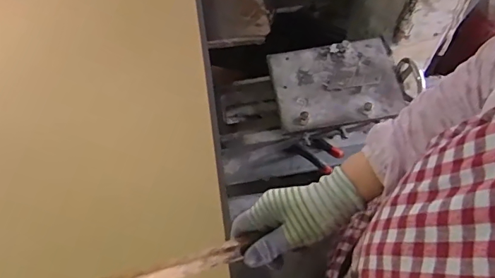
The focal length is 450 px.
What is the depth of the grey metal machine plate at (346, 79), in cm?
71.8
